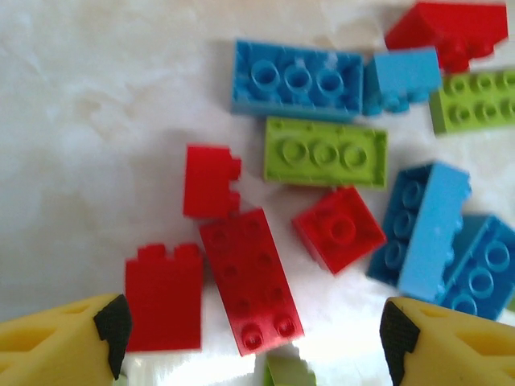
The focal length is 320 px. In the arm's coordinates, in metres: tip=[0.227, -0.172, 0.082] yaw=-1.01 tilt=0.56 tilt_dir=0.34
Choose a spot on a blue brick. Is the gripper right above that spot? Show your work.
Blue brick: at (422, 219)
Spot straight below the gripper: (238, 280)
Error right in the image: about 0.084 m
Error up in the image: about 0.029 m
Image right, in the arm's axes = (cos(yaw), sin(yaw)) = (cos(-1.01), sin(-1.01)) = (0.532, -0.847)
Image up, in the arm's axes = (-sin(yaw), cos(yaw)) = (0.847, 0.532)
Move = error right * image right + error up * image up = 0.084 * (0.532, -0.847) + 0.029 * (0.847, 0.532) = (0.069, -0.056) m
Target = tip + move = (0.227, -0.172) + (0.069, -0.056) = (0.296, -0.228) m
Length of the move = sqrt(0.069^2 + (-0.056)^2) = 0.089 m
Lined up (within 0.02 m)? 0.089 >= 0.02, so no
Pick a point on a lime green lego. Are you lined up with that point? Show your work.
Lime green lego: at (306, 152)
Spot straight below the gripper: (238, 280)
Error right in the image: about 0.034 m
Error up in the image: about 0.062 m
Image right, in the arm's axes = (cos(yaw), sin(yaw)) = (cos(-1.01), sin(-1.01)) = (0.532, -0.847)
Image up, in the arm's axes = (-sin(yaw), cos(yaw)) = (0.847, 0.532)
Move = error right * image right + error up * image up = 0.034 * (0.532, -0.847) + 0.062 * (0.847, 0.532) = (0.071, 0.004) m
Target = tip + move = (0.227, -0.172) + (0.071, 0.004) = (0.298, -0.168) m
Length of the move = sqrt(0.071^2 + 0.004^2) = 0.071 m
Lined up (within 0.02 m)? 0.071 >= 0.02, so no
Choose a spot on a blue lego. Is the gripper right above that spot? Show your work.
Blue lego: at (282, 80)
Spot straight below the gripper: (238, 280)
Error right in the image: about 0.020 m
Error up in the image: about 0.096 m
Image right, in the arm's axes = (cos(yaw), sin(yaw)) = (cos(-1.01), sin(-1.01)) = (0.532, -0.847)
Image up, in the arm's axes = (-sin(yaw), cos(yaw)) = (0.847, 0.532)
Move = error right * image right + error up * image up = 0.020 * (0.532, -0.847) + 0.096 * (0.847, 0.532) = (0.092, 0.034) m
Target = tip + move = (0.227, -0.172) + (0.092, 0.034) = (0.319, -0.138) m
Length of the move = sqrt(0.092^2 + 0.034^2) = 0.098 m
Lined up (within 0.02 m)? 0.098 >= 0.02, so no
